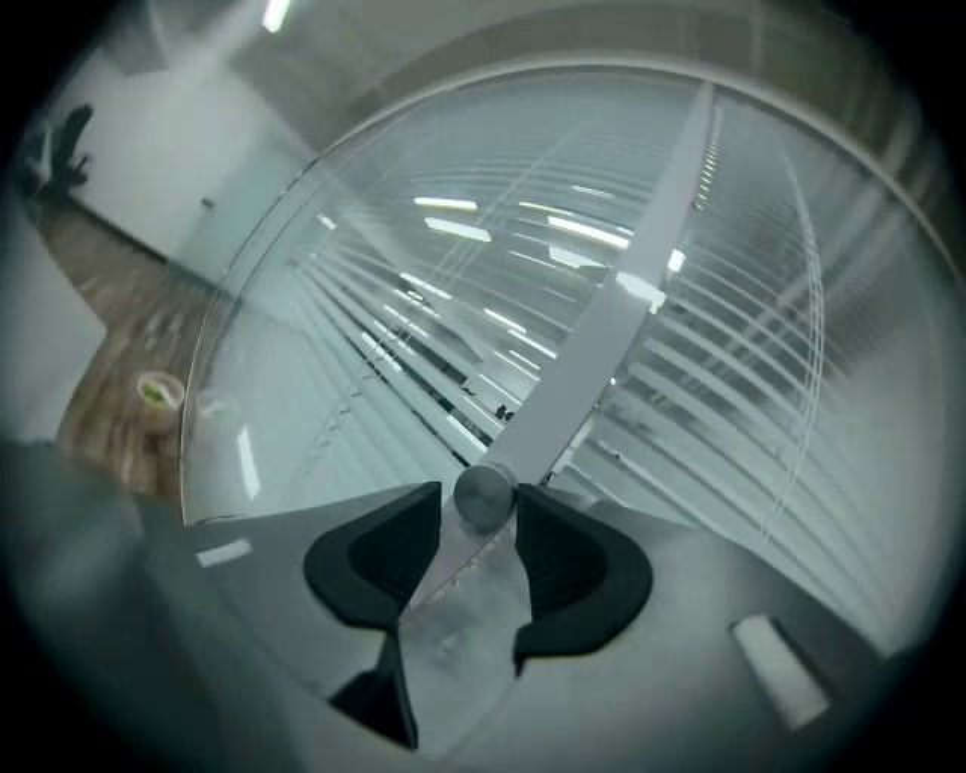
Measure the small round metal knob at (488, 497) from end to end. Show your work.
Actual span ≈ 2.5 cm
Endpoints: (463, 472), (508, 517)
Span in pixels = √((508 − 463)² + (517 − 472)²) = 64 px
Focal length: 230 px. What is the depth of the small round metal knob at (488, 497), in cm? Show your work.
Distance from the camera = focal length × actual span ÷ span in pixels = 230 × 2.5 ÷ 64 = 9.0 cm
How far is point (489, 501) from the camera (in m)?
0.083
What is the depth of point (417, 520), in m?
0.061
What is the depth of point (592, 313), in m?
0.104
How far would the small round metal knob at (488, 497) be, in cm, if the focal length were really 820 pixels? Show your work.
Distance from the camera = focal length × actual span ÷ span in pixels = 820 × 2.5 ÷ 64 = 32.0 cm
